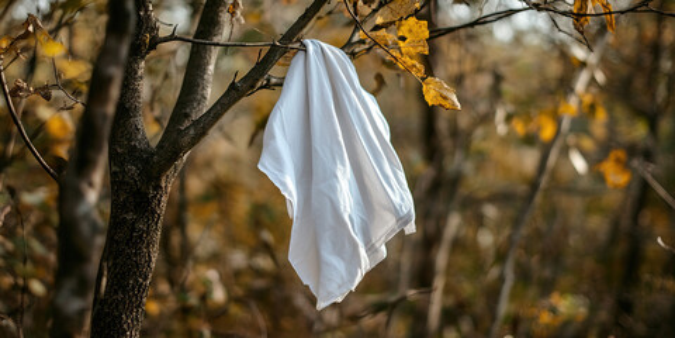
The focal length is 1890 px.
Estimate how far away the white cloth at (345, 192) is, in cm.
263.3
